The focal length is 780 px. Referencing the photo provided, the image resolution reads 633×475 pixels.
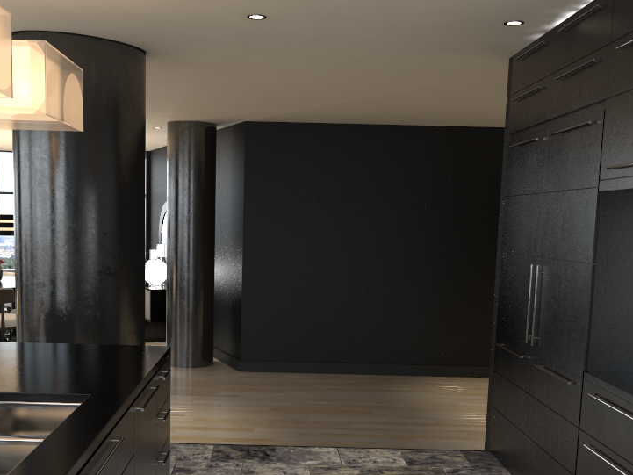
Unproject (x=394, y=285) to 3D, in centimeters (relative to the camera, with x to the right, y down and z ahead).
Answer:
(86, 54, 860)

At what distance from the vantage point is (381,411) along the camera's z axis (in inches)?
272

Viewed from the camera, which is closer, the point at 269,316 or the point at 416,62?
the point at 416,62

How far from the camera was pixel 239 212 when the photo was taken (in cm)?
862

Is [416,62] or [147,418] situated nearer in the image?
[147,418]

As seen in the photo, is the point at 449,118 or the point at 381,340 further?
the point at 381,340

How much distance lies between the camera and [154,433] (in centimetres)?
317

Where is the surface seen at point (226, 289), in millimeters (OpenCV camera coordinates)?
(-1055, 604, 8996)

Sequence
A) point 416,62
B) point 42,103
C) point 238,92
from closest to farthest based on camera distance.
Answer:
1. point 42,103
2. point 416,62
3. point 238,92

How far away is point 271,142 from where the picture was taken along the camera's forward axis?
27.9 feet

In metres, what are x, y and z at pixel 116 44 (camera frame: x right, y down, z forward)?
(-1.21, -1.16, 4.79)

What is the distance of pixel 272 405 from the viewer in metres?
6.99

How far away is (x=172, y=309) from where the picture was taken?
8663 millimetres

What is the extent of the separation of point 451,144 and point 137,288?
15.2 ft

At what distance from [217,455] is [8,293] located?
5.35 meters

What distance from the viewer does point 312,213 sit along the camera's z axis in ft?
28.0

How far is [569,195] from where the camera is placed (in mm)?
3915

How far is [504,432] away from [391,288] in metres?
3.95

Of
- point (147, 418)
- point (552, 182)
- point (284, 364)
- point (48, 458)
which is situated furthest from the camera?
point (284, 364)

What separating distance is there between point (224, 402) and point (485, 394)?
8.74ft

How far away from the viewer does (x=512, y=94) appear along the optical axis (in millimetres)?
4954

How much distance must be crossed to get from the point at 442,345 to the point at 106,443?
22.2ft

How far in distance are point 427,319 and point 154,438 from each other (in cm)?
576
